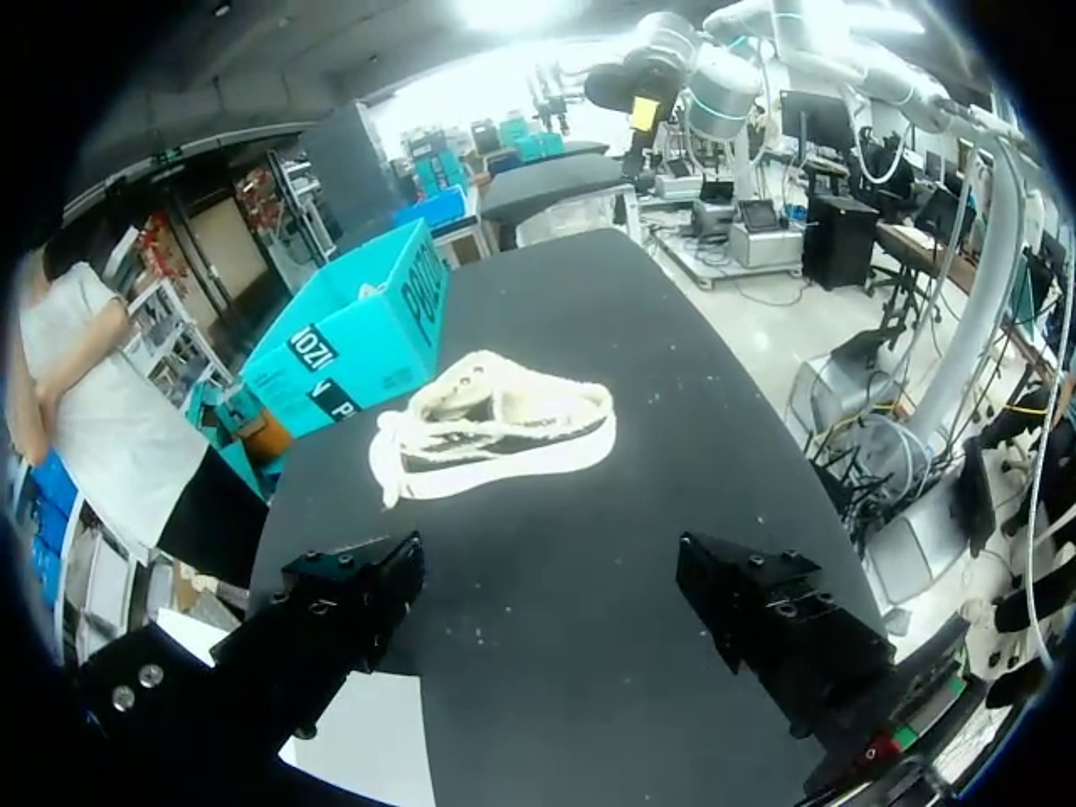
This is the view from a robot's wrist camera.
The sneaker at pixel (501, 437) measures 12.1 cm across.
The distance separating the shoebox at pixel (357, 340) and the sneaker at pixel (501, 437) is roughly 26.3 cm.
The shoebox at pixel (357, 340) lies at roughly 39.9 cm from the camera.
